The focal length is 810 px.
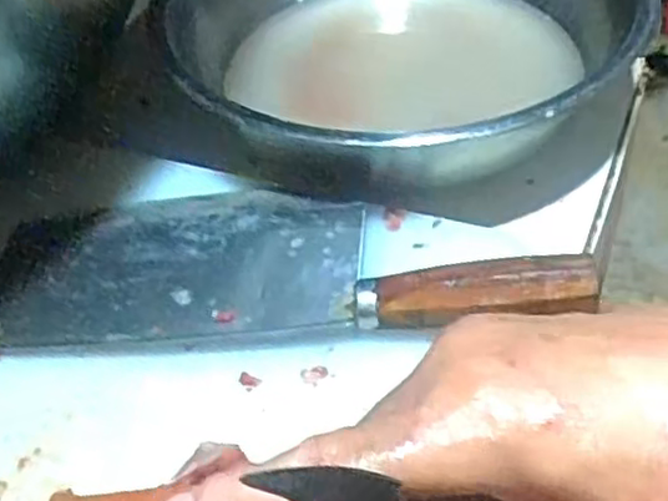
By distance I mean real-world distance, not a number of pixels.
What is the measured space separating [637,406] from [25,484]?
0.255 m

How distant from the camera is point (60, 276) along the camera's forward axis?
411 millimetres

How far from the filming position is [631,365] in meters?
0.199

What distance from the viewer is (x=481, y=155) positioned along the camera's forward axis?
0.425 metres

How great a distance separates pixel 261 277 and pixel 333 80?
34.9 centimetres

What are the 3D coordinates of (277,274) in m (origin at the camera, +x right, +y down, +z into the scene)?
(-0.027, 0.011, 0.385)

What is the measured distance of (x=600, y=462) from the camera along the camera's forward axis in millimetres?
187

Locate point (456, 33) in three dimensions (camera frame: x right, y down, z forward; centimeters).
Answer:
(9.4, -16.7, 62.0)

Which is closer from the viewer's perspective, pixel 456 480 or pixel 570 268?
pixel 456 480

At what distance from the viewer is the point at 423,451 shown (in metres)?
0.190

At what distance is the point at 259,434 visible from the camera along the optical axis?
351 mm

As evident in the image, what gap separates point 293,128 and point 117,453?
167 mm

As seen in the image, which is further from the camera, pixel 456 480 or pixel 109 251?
pixel 109 251

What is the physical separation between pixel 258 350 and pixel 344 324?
0.131ft

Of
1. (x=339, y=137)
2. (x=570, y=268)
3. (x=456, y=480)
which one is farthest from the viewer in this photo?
(x=339, y=137)

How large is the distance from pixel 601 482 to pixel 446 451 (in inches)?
1.44

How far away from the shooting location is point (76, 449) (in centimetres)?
35.0

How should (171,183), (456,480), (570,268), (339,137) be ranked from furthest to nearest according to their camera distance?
(171,183)
(339,137)
(570,268)
(456,480)

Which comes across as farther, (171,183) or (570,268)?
(171,183)

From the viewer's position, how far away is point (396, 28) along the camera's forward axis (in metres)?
0.631

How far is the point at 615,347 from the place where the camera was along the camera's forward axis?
20.6 cm

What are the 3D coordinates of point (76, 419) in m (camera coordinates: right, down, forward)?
(-0.111, 0.073, 0.358)

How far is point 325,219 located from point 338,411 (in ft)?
0.328
